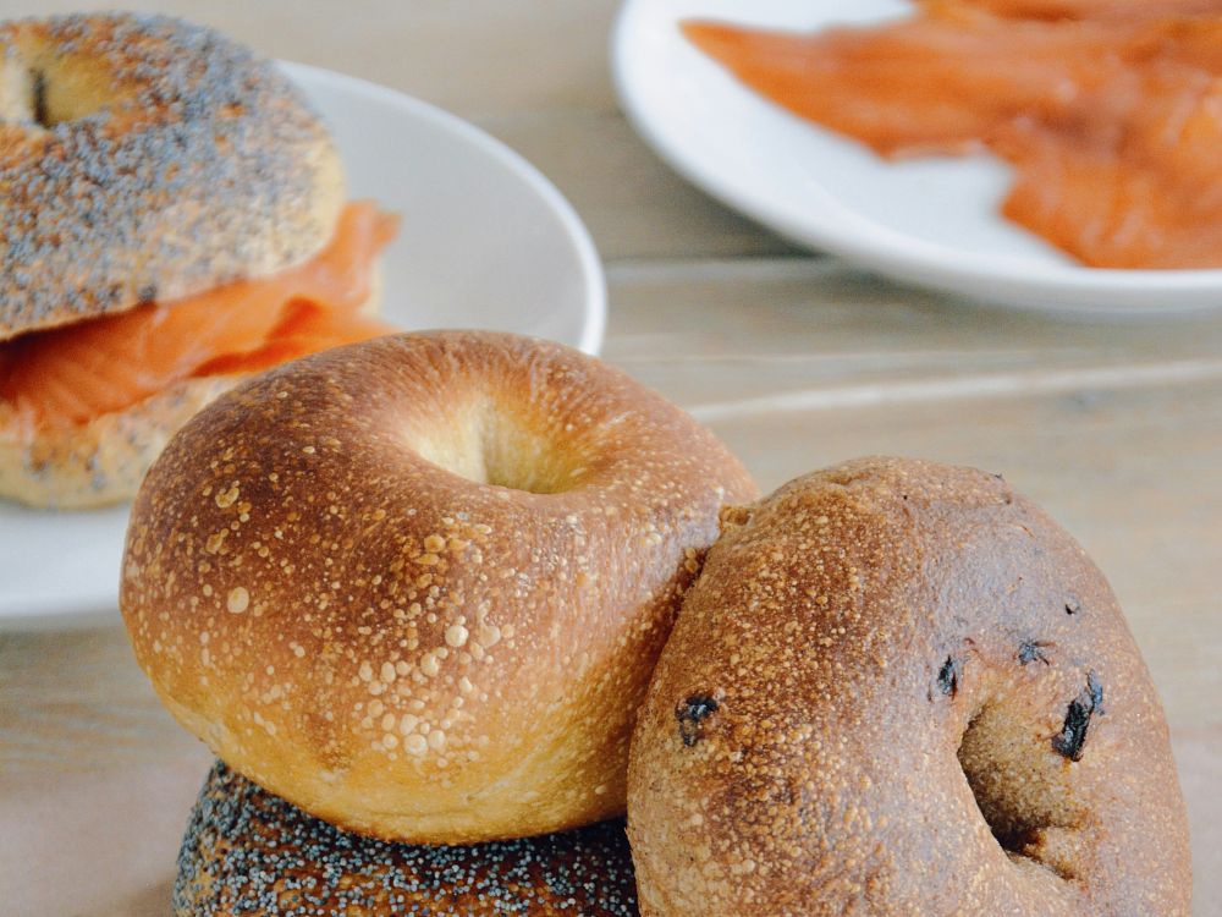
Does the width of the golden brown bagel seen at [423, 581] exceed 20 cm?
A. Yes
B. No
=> B
